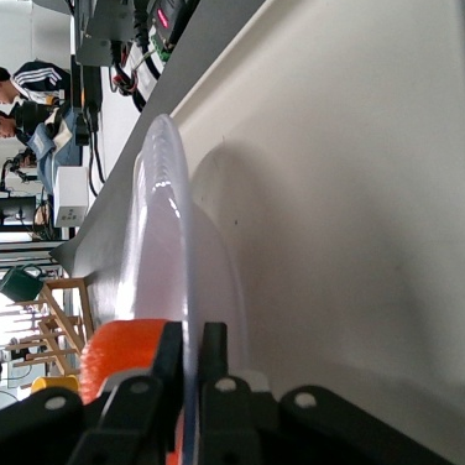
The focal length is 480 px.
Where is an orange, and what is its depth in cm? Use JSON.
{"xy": [115, 351], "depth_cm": 19.3}
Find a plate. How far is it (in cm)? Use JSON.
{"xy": [166, 212], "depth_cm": 25.4}
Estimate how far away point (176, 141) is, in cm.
20.6
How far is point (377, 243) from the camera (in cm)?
14.7
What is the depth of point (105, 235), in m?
0.732
